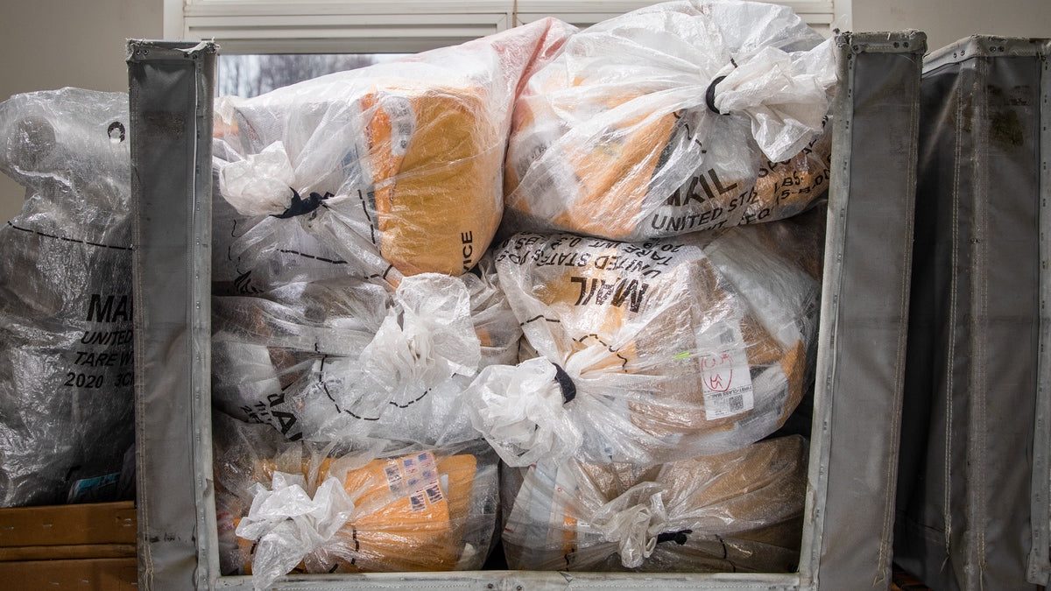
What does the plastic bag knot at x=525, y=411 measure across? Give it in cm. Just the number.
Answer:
17.1
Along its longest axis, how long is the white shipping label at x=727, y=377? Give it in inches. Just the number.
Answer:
5.5
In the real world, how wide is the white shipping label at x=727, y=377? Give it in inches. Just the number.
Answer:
2.8
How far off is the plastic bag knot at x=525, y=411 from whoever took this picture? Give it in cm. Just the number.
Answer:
124.5
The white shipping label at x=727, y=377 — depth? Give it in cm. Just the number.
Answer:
131.9
